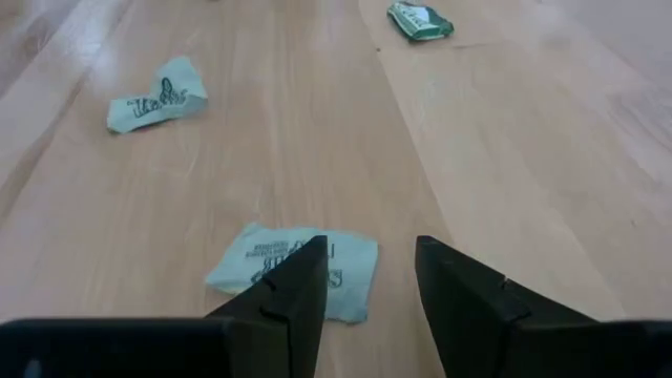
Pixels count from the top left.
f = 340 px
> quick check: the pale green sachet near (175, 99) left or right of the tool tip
left
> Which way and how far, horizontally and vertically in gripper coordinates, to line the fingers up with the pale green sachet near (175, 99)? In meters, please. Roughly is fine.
left by 0.10 and up by 0.04
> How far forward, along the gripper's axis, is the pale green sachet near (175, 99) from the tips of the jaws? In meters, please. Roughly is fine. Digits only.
0.10
